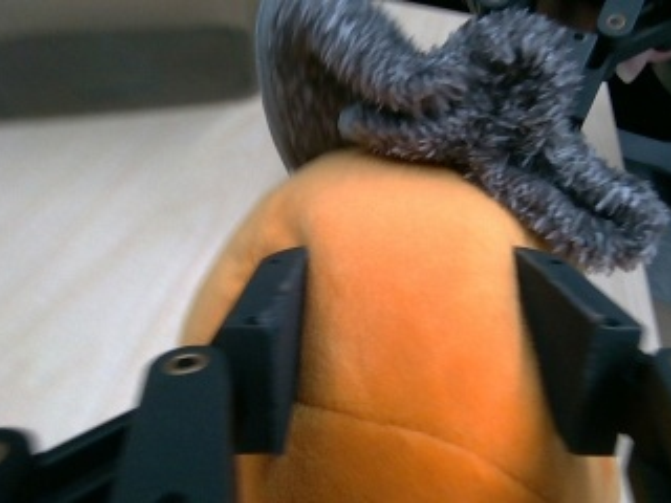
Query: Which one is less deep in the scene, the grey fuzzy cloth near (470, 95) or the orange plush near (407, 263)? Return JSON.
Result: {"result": "orange plush"}
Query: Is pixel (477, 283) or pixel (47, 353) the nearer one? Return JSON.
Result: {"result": "pixel (477, 283)"}
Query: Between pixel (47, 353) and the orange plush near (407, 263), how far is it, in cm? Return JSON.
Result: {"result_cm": 17}
